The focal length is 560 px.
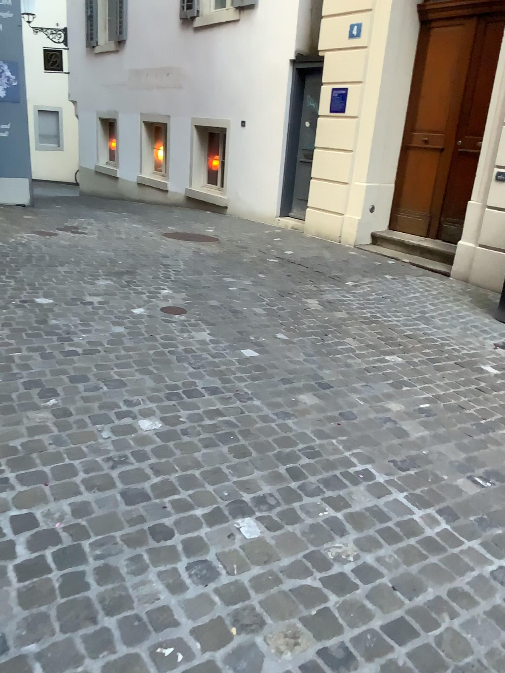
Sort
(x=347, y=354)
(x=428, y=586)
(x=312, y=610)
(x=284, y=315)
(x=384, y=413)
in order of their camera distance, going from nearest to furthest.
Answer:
(x=312, y=610), (x=428, y=586), (x=384, y=413), (x=347, y=354), (x=284, y=315)

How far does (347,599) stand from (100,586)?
697 mm

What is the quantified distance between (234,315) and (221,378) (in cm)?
105

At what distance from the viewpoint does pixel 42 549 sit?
161 cm

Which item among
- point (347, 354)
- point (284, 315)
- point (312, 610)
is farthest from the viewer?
point (284, 315)

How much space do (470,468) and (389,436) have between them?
370mm

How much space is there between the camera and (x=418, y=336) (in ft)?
13.2

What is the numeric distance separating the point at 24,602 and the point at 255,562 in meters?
0.65

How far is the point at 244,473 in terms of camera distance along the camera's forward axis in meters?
2.14

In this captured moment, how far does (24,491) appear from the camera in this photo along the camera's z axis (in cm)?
184

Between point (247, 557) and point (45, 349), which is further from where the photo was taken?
point (45, 349)

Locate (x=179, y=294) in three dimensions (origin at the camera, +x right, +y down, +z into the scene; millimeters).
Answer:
(-539, -257, 4145)

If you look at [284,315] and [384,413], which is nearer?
[384,413]

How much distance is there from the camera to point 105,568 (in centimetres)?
159

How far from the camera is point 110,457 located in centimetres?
209

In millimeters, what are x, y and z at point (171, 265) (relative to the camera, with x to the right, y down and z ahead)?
(-704, -556, 4887)

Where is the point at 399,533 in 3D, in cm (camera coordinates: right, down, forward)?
(51, 70, 191)

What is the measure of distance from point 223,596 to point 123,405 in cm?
113

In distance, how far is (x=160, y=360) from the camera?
118 inches

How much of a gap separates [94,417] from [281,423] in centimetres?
82

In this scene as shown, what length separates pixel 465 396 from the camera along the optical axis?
312cm

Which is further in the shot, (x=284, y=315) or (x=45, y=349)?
(x=284, y=315)

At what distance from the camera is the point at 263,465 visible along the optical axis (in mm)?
2205
